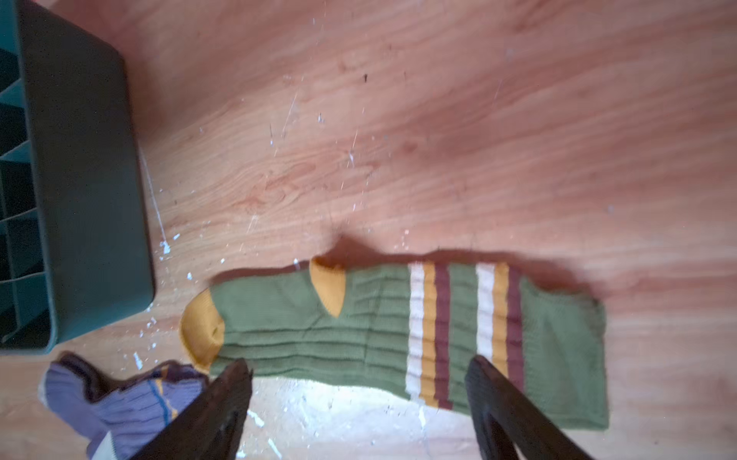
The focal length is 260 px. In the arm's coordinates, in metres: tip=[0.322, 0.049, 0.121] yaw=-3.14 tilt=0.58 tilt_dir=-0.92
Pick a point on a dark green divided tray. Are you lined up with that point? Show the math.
Dark green divided tray: at (75, 259)
Going straight down, the gripper lands at: (408, 293)
Error right in the image ≈ -0.281 m
Error up in the image ≈ 0.018 m
Image right, in the arm's axes = (cos(yaw), sin(yaw)) = (cos(-3.14), sin(-3.14)) = (-1.000, -0.002)
Image up, in the arm's axes = (-sin(yaw), cos(yaw)) = (0.002, -1.000)
Move = error right · image right + error up · image up = -0.281 · (-1.000, -0.002) + 0.018 · (0.002, -1.000) = (0.281, -0.017) m
New position = tip + move = (0.322, 0.049) + (0.281, -0.017) = (0.603, 0.032) m
Distance to move = √(0.281² + (-0.017)²) = 0.282 m
Lined up (within 0.02 m)? 0.282 ≥ 0.02, so no
